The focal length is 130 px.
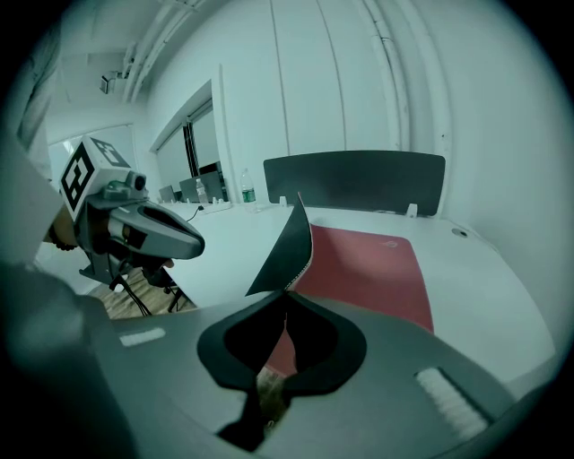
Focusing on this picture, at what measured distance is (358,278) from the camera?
242mm

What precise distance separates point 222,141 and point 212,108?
0.606m

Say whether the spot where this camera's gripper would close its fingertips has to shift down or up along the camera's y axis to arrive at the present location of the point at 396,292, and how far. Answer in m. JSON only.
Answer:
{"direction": "down", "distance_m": 0.068}

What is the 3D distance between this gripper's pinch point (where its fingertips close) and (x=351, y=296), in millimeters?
172

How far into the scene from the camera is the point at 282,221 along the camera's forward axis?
1.790 feet

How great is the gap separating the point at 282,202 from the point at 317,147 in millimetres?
335

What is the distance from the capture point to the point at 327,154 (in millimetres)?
507

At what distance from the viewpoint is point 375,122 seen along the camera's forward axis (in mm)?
454

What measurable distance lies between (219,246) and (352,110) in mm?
794

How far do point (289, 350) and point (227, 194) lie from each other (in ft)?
3.528

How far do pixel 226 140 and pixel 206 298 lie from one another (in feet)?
3.305

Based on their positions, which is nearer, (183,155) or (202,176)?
(202,176)

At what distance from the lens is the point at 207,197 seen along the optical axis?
3.338ft

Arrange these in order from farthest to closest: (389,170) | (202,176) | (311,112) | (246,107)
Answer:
(202,176), (246,107), (311,112), (389,170)

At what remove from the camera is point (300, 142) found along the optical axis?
65.4 cm

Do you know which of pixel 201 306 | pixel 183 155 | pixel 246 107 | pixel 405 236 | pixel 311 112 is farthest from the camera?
pixel 183 155

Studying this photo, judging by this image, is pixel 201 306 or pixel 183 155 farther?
pixel 183 155

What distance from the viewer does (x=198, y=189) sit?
937 mm

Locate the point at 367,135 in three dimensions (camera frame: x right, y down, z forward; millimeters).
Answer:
(364, -412, 498)

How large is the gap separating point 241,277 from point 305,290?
14.4 centimetres

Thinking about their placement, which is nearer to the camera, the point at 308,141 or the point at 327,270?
the point at 327,270

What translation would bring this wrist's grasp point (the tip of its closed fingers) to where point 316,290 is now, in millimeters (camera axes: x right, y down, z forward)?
(60, 65, 128)

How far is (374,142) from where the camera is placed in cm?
49.6

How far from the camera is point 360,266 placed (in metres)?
0.269

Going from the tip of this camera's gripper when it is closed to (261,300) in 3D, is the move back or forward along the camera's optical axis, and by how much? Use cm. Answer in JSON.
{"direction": "back", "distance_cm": 2.1}

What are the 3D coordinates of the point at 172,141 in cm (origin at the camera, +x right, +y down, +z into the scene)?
(-164.1, -121.7, 140.0)

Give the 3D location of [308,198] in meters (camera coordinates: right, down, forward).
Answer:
(0.104, -0.133, 0.642)
